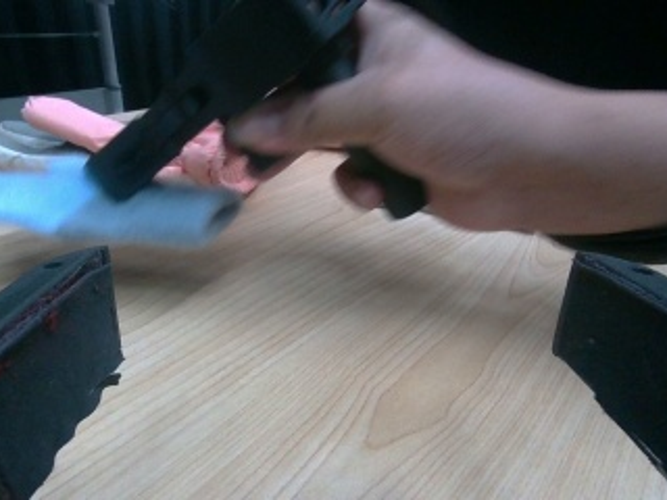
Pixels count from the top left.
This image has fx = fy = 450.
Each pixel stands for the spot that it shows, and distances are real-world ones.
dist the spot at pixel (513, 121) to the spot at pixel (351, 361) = 4.3 in
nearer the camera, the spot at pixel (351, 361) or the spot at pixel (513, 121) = the spot at pixel (513, 121)
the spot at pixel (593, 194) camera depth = 6.7 in
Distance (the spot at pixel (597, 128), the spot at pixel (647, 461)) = 4.5 in
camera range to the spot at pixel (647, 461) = 6.4 in
